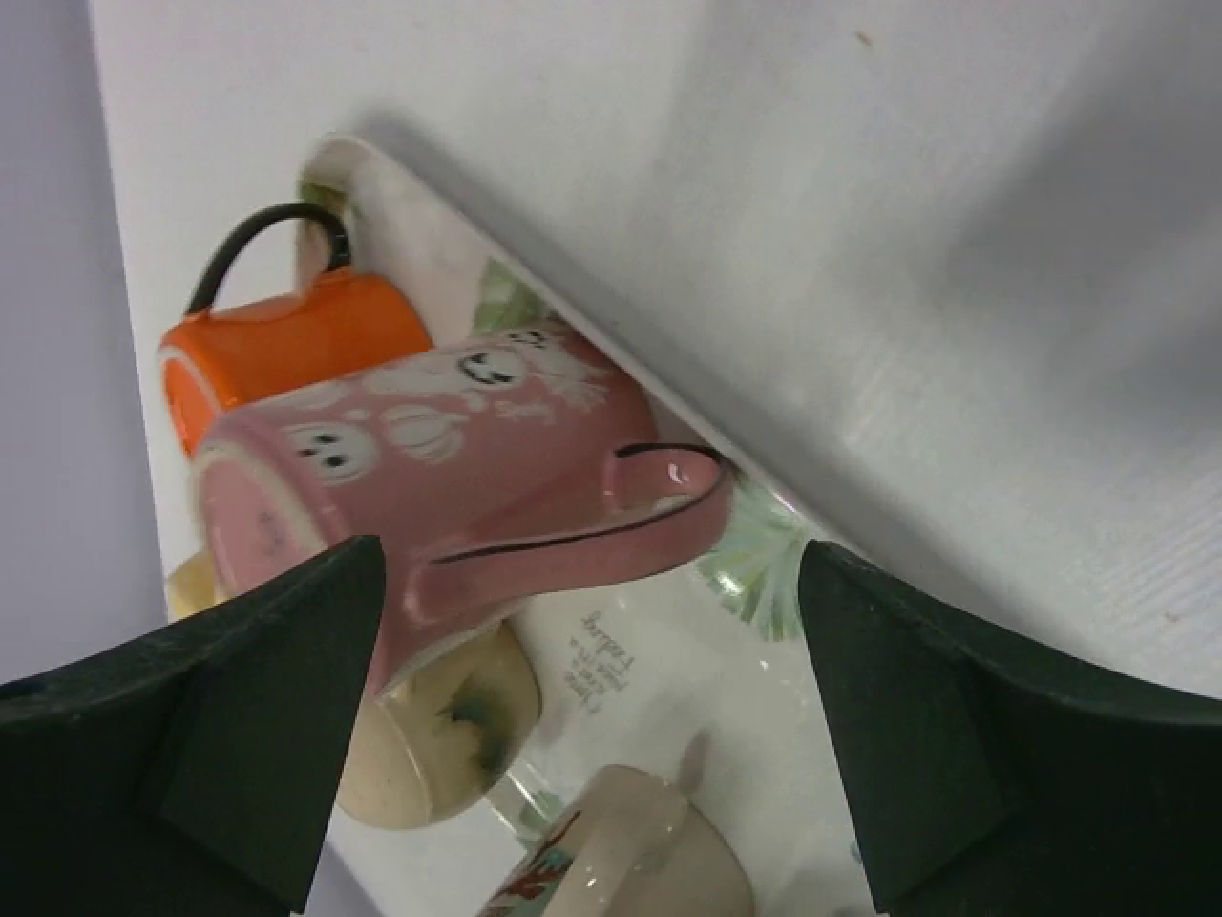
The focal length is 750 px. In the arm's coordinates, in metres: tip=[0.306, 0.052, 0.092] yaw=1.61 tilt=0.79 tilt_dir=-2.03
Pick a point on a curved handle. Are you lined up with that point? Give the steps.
Curved handle: at (634, 543)
Going straight down, the gripper lands at: (818, 400)
Gap right in the picture ≈ -0.014 m
Gap up in the picture ≈ -0.022 m
Picture right, in the arm's axes = (cos(yaw), sin(yaw)) = (cos(1.61), sin(1.61)) = (-0.039, 0.999)
Picture up, in the arm's axes = (-sin(yaw), cos(yaw)) = (-0.999, -0.039)
Move = gap right × picture right + gap up × picture up = -0.014 × (-0.039, 0.999) + (-0.022) × (-0.999, -0.039) = (0.023, -0.013) m
Target = tip + move = (0.306, 0.052) + (0.023, -0.013) = (0.329, 0.039) m
Distance to move = √(0.023² + (-0.013)²) = 0.026 m
Lined up (within 0.02 m)? 0.026 ≥ 0.02, so no
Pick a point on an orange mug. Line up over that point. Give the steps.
Orange mug: at (256, 352)
Going straight down, the gripper lands at: (818, 400)
Gap right in the picture ≈ -0.186 m
Gap up in the picture ≈ -0.014 m (as if seen from straight overhead; perspective puts the point's pixel above the landing spot)
Picture right, in the arm's axes = (cos(yaw), sin(yaw)) = (cos(1.61), sin(1.61)) = (-0.039, 0.999)
Picture up, in the arm's axes = (-sin(yaw), cos(yaw)) = (-0.999, -0.039)
Move = gap right × picture right + gap up × picture up = -0.186 × (-0.039, 0.999) + (-0.014) × (-0.999, -0.039) = (0.021, -0.185) m
Target = tip + move = (0.306, 0.052) + (0.021, -0.185) = (0.327, -0.133) m
Distance to move = √(0.021² + (-0.185)²) = 0.186 m
Lined up to begin with (within 0.02 m)? 0.186 ≥ 0.02, so no
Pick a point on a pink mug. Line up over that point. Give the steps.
Pink mug: at (506, 467)
Going straight down, the gripper lands at: (818, 400)
Gap right in the picture ≈ -0.053 m
Gap up in the picture ≈ -0.013 m
Picture right, in the arm's axes = (cos(yaw), sin(yaw)) = (cos(1.61), sin(1.61)) = (-0.039, 0.999)
Picture up, in the arm's axes = (-sin(yaw), cos(yaw)) = (-0.999, -0.039)
Move = gap right × picture right + gap up × picture up = -0.053 × (-0.039, 0.999) + (-0.013) × (-0.999, -0.039) = (0.015, -0.052) m
Target = tip + move = (0.306, 0.052) + (0.015, -0.052) = (0.321, 0.000) m
Distance to move = √(0.015² + (-0.052)²) = 0.054 m
Lined up to begin with (within 0.02 m)? 0.054 ≥ 0.02, so no
